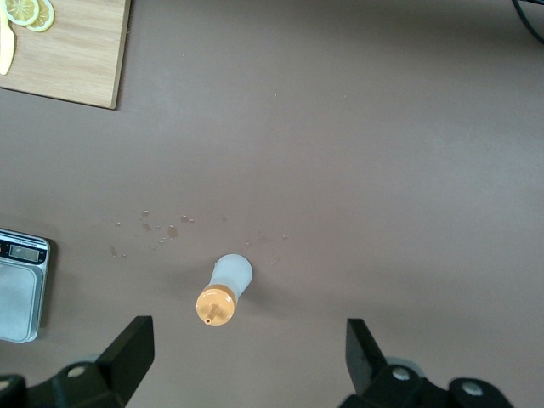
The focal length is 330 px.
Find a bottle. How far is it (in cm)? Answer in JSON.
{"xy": [233, 271], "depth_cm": 54.0}
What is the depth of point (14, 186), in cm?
61.0
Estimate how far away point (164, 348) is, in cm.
63.0
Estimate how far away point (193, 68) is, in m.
0.574
